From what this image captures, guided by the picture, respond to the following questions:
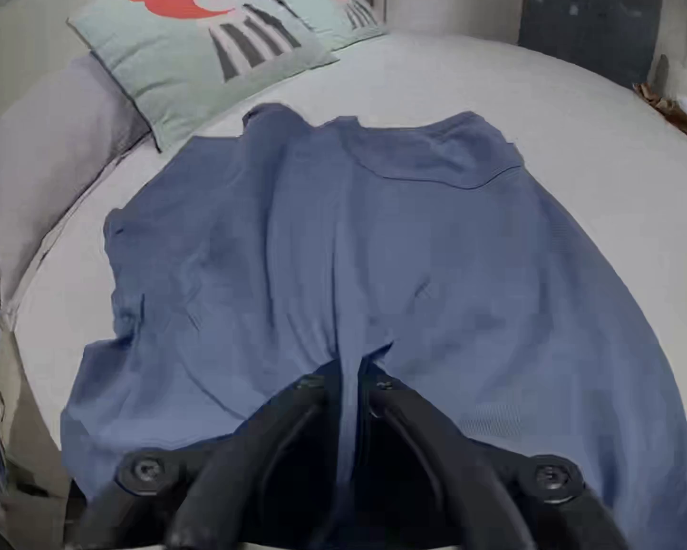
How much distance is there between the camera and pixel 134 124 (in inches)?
11.78

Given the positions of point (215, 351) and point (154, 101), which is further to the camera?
point (154, 101)

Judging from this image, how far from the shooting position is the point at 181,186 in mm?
211

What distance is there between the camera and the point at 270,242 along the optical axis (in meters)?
0.167

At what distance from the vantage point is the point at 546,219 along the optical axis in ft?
0.498

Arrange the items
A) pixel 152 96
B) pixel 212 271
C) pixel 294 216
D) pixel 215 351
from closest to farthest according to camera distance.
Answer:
pixel 215 351 → pixel 212 271 → pixel 294 216 → pixel 152 96

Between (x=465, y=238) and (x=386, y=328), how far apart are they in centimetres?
7.6

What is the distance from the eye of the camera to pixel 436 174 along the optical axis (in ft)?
0.614

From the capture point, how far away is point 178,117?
27.5 centimetres

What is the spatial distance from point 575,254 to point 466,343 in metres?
0.102

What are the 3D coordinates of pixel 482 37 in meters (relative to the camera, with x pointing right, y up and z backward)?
(1.236, 2.096, -1.553)

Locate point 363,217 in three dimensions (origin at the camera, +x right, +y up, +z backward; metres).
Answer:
(0.013, 0.037, -0.172)

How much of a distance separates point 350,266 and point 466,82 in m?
0.399

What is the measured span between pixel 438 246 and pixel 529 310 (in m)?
0.067

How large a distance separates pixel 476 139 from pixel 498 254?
11.8 cm

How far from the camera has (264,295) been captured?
0.148 meters

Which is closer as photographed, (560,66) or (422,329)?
(422,329)

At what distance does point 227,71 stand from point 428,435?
440 mm

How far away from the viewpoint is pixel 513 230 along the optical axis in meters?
0.152

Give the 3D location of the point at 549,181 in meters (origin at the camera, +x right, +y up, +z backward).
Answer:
(0.179, 0.078, -0.180)

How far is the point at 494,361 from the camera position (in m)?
0.118

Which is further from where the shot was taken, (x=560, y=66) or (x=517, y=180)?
(x=560, y=66)

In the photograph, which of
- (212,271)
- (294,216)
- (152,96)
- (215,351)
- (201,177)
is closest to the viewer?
(215,351)
